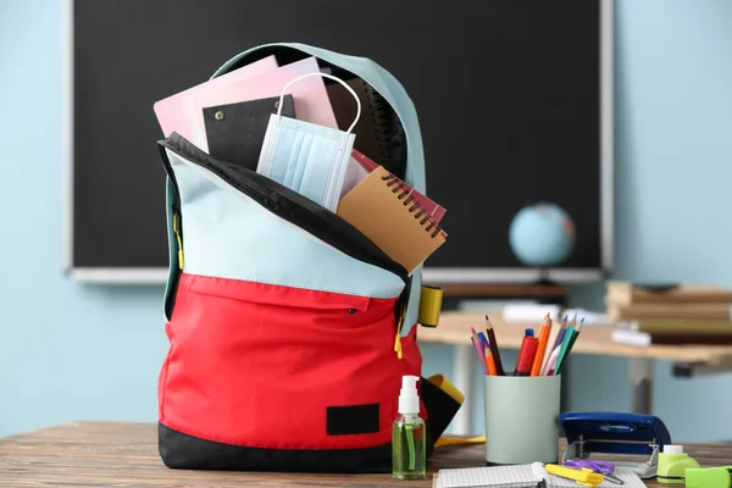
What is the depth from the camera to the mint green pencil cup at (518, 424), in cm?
179.2
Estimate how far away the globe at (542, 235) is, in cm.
463.1
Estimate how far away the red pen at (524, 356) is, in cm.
181.8
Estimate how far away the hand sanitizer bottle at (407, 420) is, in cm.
176.3
